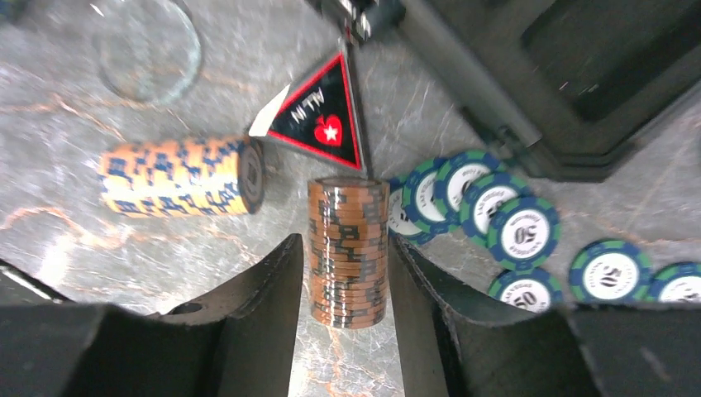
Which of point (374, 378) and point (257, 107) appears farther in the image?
point (374, 378)

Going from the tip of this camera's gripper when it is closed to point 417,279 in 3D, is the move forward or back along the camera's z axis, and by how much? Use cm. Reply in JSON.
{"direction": "back", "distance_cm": 5.6}

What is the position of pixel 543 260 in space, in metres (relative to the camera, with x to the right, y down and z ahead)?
(0.103, 0.032, 0.187)

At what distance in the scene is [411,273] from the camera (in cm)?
9.8

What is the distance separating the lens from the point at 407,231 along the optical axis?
0.193 metres

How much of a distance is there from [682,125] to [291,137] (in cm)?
19.3

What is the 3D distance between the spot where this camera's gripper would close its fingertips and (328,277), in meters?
0.027

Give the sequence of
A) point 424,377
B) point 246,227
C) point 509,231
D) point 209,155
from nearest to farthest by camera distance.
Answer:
1. point 424,377
2. point 209,155
3. point 509,231
4. point 246,227

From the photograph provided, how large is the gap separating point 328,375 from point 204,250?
10.7 centimetres

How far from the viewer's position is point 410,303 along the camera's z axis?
0.078m

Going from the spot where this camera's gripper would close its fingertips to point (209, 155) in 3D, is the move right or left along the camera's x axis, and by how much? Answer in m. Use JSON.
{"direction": "left", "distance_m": 0.061}

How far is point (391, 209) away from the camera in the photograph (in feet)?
0.627

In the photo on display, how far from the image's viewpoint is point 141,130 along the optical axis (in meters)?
0.200

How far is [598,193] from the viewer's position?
182 millimetres

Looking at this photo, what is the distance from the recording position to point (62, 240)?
21.8 cm

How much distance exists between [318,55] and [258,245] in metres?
0.109

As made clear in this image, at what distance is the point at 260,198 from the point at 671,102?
0.173m

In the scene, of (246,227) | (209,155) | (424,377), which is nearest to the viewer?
(424,377)

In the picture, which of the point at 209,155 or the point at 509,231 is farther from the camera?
the point at 509,231

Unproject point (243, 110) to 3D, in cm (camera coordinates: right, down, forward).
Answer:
(-5.7, -4.8, 19.2)

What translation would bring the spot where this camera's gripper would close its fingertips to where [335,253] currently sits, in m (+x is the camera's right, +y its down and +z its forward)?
(-0.005, 0.008, 0.013)

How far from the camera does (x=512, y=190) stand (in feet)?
0.595

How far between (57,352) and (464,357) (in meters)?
0.048

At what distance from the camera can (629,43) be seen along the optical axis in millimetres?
134

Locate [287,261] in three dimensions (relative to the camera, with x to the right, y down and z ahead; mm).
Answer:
(-19, 19, 109)

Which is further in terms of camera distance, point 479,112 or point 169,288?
point 169,288

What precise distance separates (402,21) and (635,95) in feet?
0.268
